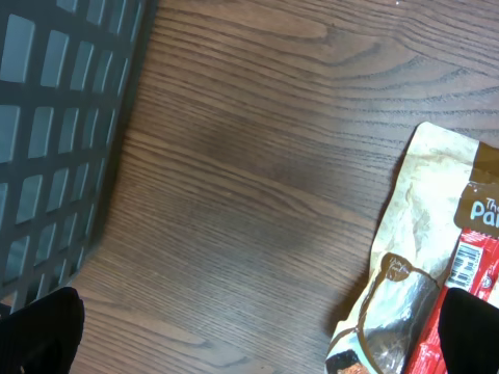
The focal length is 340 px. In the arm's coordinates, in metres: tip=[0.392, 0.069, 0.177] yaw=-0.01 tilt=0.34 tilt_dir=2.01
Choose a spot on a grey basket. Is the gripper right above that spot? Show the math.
Grey basket: pixel (29, 60)
Spot straight below the gripper: (289, 197)
Gap right in the image ≈ -0.101 m
Gap up in the image ≈ 0.078 m
Image right, in the arm's axes = (cos(yaw), sin(yaw)) = (cos(-0.01), sin(-0.01)) = (1.000, -0.010)
Image up, in the arm's axes = (-sin(yaw), cos(yaw)) = (0.010, 1.000)
Move = gap right * image right + gap up * image up = -0.101 * (1.000, -0.010) + 0.078 * (0.010, 1.000) = (-0.100, 0.079) m
Goal = tip + move = (0.392, 0.069) + (-0.100, 0.079) = (0.292, 0.148) m
Distance to move = sqrt((-0.100)^2 + 0.079^2) = 0.127 m
Lined up (within 0.02 m)? 0.127 >= 0.02, so no
